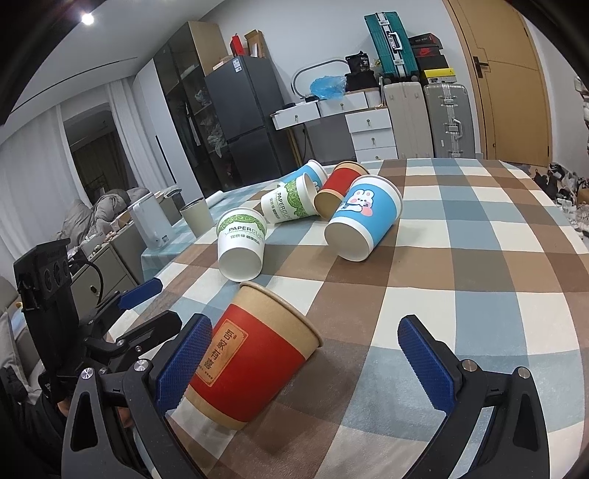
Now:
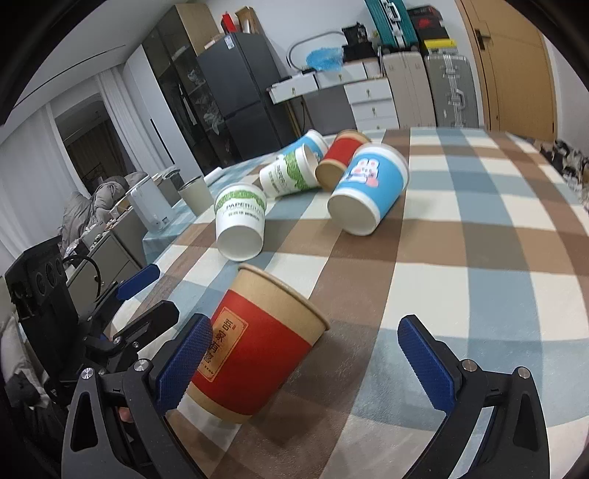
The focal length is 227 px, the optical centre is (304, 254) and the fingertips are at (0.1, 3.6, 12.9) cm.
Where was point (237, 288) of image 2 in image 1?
[238, 302]
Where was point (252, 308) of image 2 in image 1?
[252, 321]
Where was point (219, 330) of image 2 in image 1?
[220, 339]
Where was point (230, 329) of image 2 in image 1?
[231, 338]
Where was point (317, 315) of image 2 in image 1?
[312, 331]
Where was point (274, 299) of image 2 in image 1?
[273, 313]
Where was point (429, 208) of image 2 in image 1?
[421, 236]
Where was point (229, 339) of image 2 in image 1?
[230, 348]
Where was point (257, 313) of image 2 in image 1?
[257, 325]
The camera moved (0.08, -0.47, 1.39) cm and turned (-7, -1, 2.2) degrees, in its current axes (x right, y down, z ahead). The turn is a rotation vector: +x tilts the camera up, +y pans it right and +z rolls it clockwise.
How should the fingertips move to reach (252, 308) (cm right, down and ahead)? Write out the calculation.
Same point in image 1: (252, 321)
Lens distortion: too large to triangulate
Estimated depth ≈ 11.7 cm
Right of the camera ≈ -2.8 cm
Down from the camera ≈ 2.9 cm
From the fingertips = (right, down, depth) - fingertips = (-2.8, 2.9, 11.7) - (0.1, 3.6, 12.9) = (-2.9, -0.7, -1.2) cm
If I closed now, would that point be between the fingertips? maybe
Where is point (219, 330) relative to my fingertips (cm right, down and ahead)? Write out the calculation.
Same point in image 1: (220, 339)
Lens distortion: too large to triangulate
Estimated depth ≈ 11.7 cm
Right of the camera ≈ -4.8 cm
Down from the camera ≈ 4.3 cm
From the fingertips = (right, down, depth) - fingertips = (-4.8, 4.3, 11.7) - (0.1, 3.6, 12.9) = (-4.9, 0.7, -1.2) cm
If I closed now, would that point be between the fingertips? maybe
